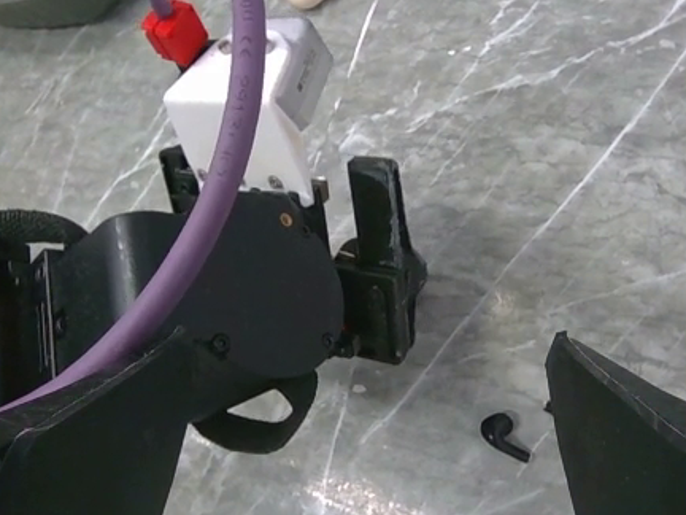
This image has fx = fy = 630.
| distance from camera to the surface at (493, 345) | 355 mm. |
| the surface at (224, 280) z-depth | 167 mm. |
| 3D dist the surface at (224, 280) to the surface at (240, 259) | 9 mm. |
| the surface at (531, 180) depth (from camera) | 371 mm. |
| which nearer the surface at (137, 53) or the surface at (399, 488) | The surface at (399, 488). |
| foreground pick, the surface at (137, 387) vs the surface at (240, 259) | The surface at (137, 387). |
